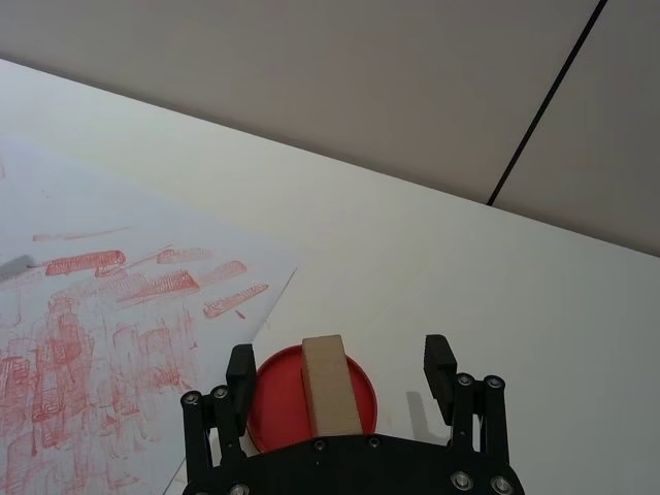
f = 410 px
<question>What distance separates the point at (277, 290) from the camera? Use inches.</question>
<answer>approximately 10.2 in</answer>
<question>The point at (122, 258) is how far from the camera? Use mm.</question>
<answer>approximately 261 mm</answer>
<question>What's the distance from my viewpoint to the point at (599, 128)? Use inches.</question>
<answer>approximately 11.1 in</answer>
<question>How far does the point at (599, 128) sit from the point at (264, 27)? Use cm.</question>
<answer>approximately 26.1 cm</answer>
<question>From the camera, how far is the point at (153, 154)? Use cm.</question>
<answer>approximately 32.9 cm</answer>
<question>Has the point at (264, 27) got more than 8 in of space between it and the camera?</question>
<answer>yes</answer>
